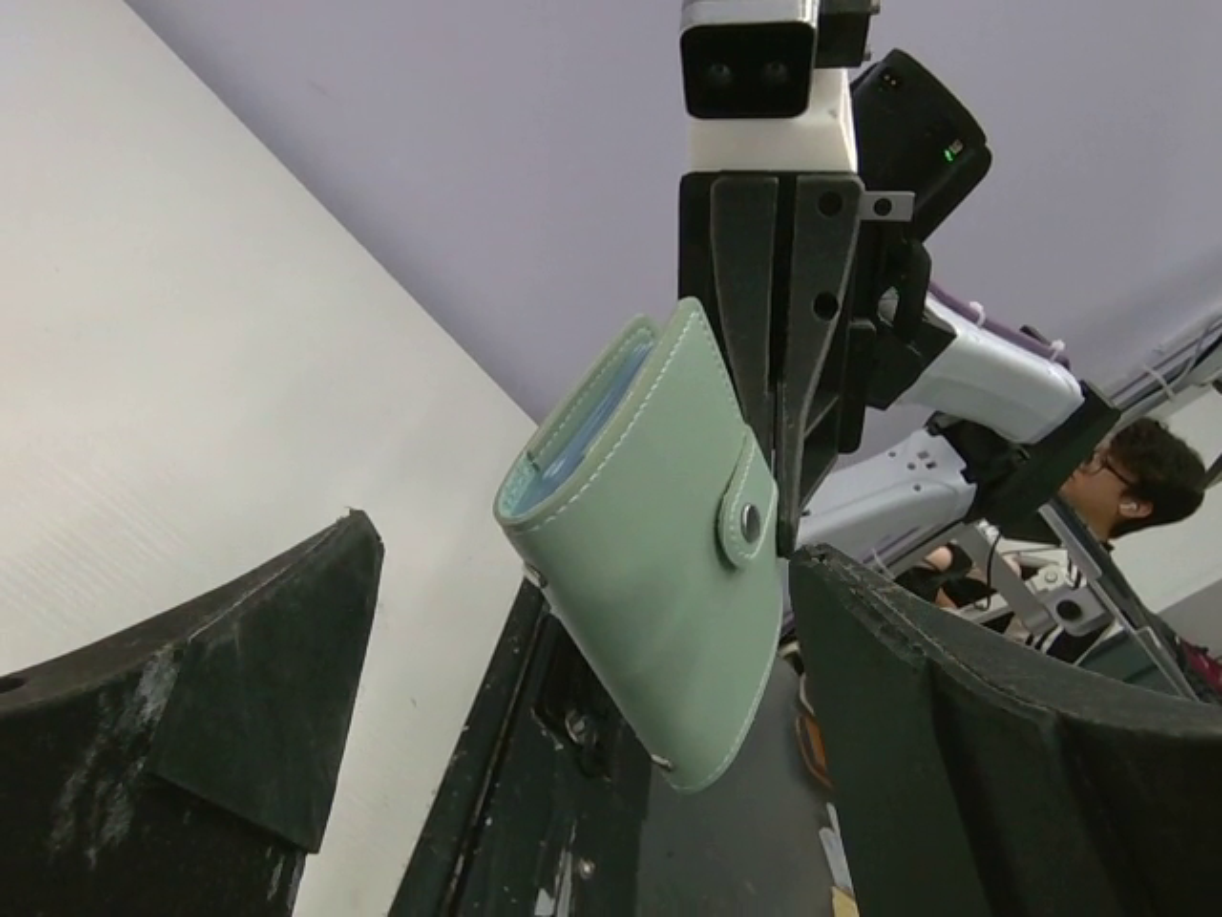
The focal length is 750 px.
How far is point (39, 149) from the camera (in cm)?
48.6
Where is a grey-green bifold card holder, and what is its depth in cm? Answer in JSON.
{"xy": [638, 501], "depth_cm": 15.7}
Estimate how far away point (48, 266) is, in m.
0.43
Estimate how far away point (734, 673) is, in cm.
19.1
